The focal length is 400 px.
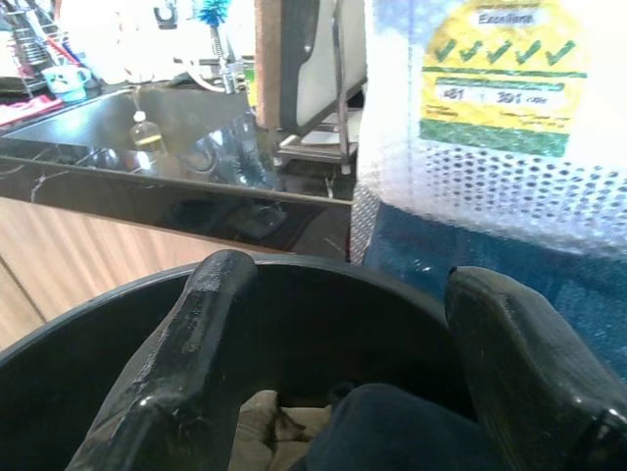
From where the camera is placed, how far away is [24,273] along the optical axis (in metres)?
1.019

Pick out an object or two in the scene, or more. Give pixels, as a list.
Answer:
- worktop [148, 167]

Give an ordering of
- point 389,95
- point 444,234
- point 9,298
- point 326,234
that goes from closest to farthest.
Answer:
point 389,95
point 444,234
point 326,234
point 9,298

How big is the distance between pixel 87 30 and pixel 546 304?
1.432 metres

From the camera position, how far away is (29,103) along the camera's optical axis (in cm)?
108.6

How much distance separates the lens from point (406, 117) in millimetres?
266

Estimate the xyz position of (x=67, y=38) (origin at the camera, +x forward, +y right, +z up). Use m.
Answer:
(1.180, -0.751, 0.587)

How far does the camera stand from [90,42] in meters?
1.171

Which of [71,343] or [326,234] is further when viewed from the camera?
[326,234]

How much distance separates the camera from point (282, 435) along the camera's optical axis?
0.304 m

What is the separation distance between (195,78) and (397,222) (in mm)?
925

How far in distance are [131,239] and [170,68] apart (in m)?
0.629

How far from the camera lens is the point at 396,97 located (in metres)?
0.261

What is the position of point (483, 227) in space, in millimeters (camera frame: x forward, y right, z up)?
(285, 120, 5)

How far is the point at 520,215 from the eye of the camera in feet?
0.868

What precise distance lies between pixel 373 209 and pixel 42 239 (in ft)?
2.842

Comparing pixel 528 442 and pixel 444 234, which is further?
pixel 444 234

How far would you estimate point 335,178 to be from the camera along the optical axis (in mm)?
522
